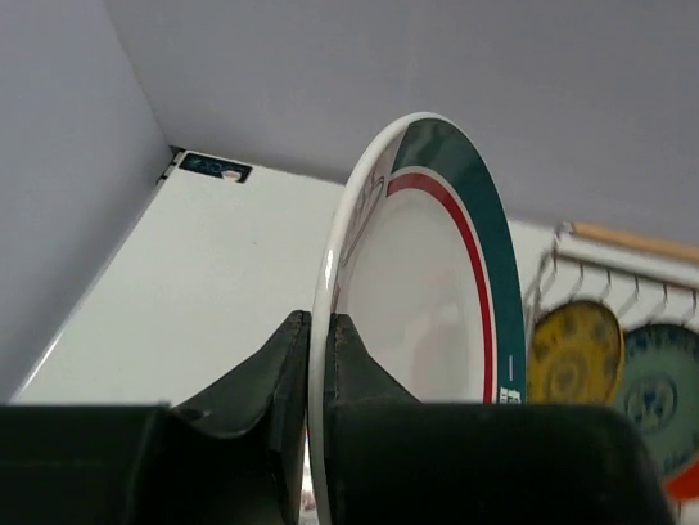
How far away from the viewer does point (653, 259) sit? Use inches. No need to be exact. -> 18 inches
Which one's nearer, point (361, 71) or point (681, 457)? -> point (681, 457)
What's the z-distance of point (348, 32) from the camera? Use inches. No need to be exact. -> 21 inches
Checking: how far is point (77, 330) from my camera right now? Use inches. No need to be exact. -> 24 inches
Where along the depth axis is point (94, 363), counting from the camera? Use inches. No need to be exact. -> 23 inches
